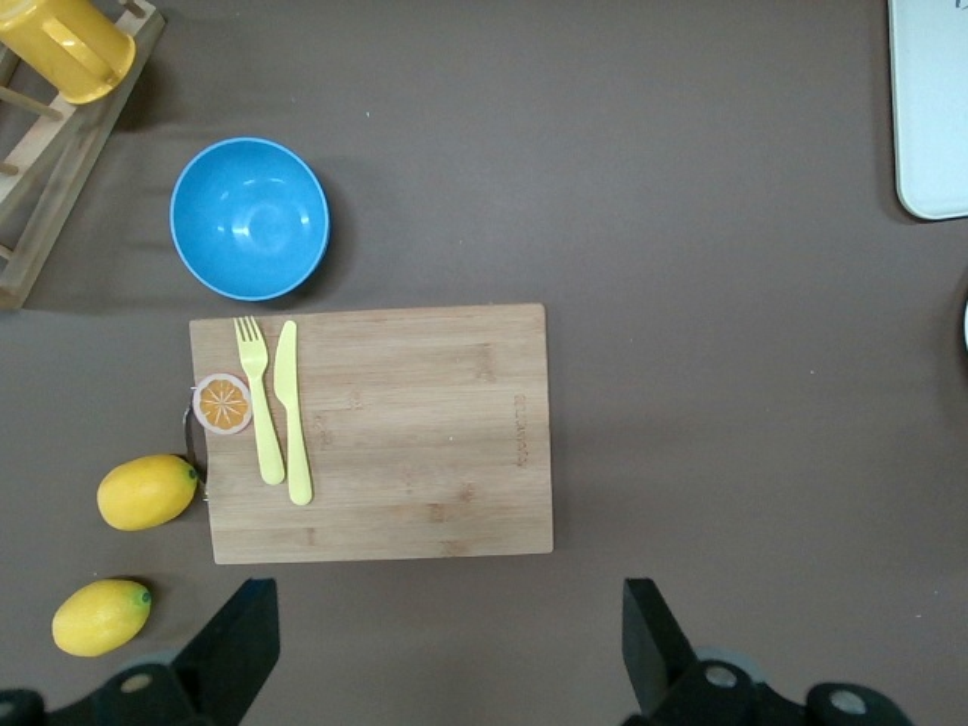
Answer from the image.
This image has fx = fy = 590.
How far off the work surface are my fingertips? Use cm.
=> 39.6
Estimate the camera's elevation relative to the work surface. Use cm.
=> 55.3
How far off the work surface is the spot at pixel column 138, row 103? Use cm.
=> 0.0
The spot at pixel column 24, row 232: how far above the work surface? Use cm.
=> 2.3
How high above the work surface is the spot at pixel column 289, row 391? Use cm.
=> 1.8
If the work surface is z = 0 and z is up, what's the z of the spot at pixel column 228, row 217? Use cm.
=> 1.9
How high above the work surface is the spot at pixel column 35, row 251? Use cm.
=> 1.9
